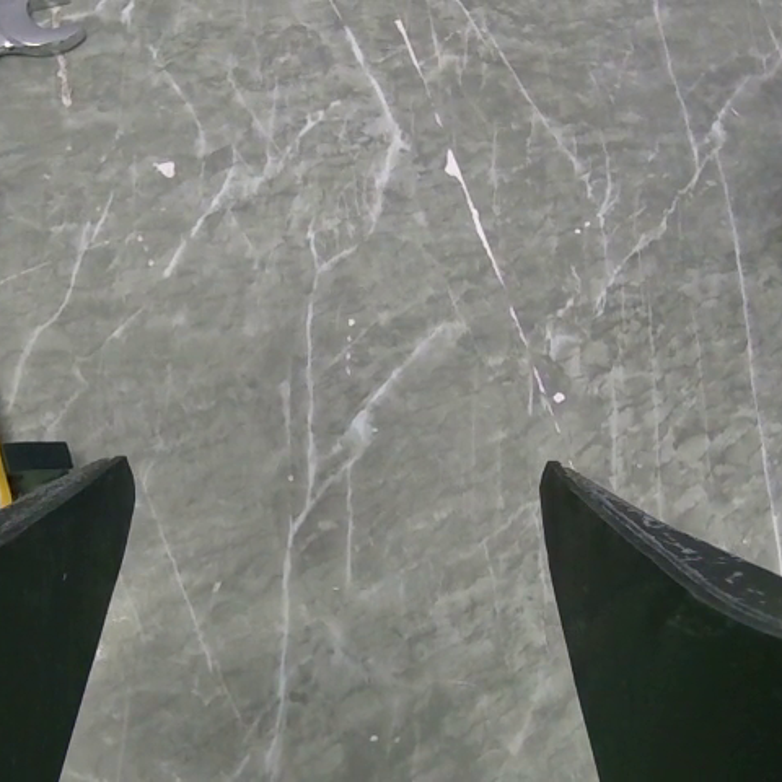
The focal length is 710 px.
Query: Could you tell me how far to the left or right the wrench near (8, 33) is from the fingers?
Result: Just about 19.8 cm to the left.
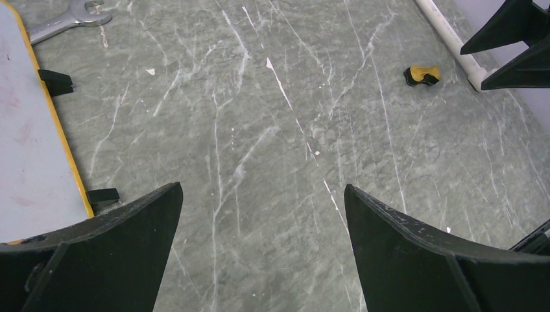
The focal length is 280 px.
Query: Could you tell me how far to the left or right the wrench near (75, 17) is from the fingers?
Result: Just about 26.0 cm to the left.
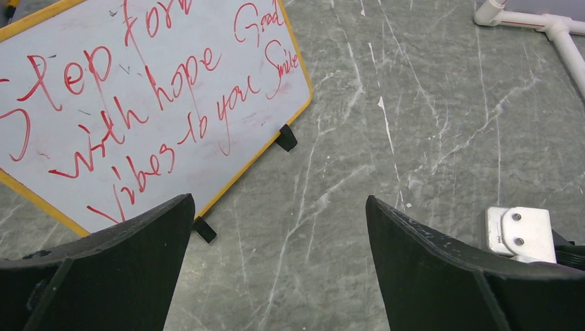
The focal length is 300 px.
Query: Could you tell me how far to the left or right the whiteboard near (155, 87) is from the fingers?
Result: Just about 11.2 cm to the left.
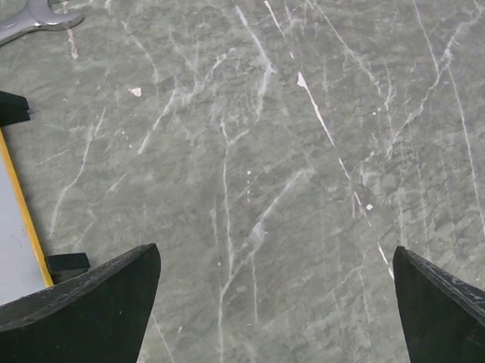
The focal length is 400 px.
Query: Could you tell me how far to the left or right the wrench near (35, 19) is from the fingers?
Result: Just about 24.4 cm to the left.
